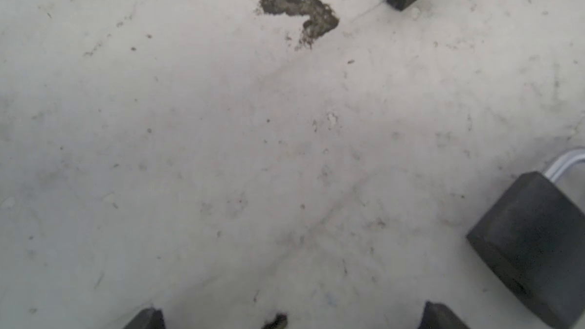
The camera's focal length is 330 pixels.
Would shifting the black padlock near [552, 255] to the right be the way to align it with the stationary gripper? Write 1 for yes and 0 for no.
0
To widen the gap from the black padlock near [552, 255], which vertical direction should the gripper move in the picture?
Down.
